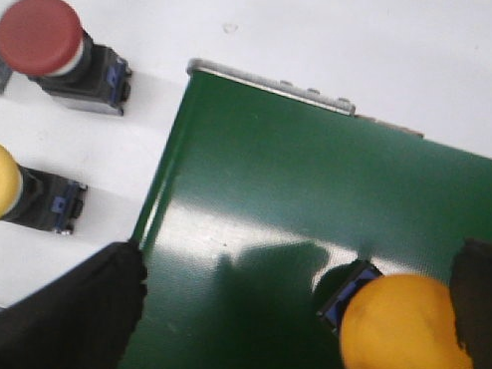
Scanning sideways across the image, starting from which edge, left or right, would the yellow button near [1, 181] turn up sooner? left
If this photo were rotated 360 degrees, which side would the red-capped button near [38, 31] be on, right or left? left
